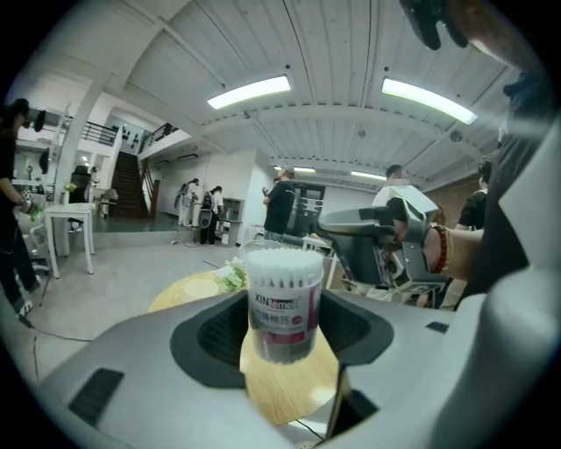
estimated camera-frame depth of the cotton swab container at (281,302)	3 inches
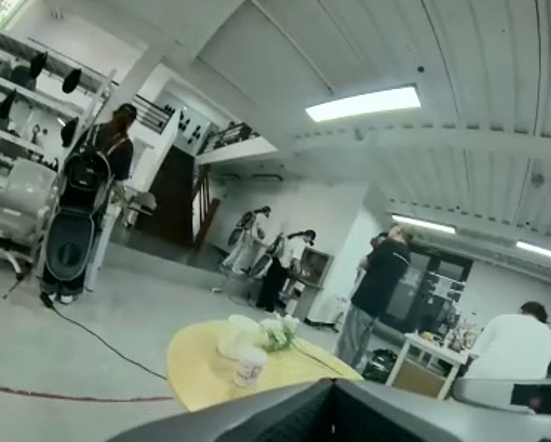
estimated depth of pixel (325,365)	24 inches
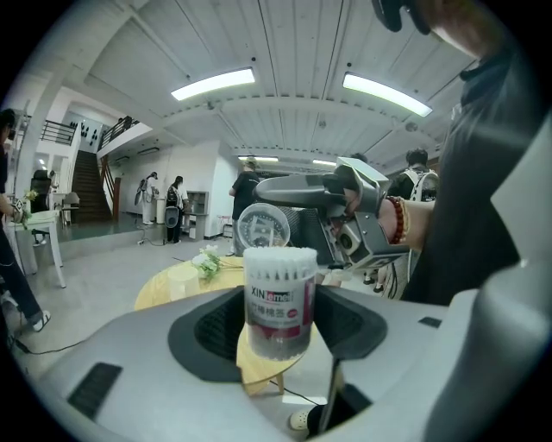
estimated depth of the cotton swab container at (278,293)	3 inches
